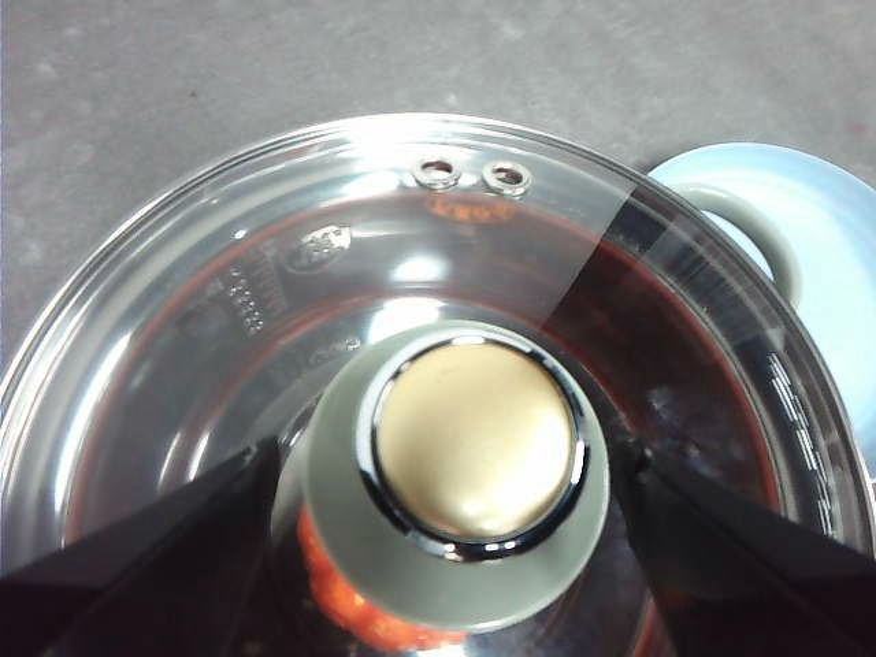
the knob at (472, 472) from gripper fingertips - 0.7 in
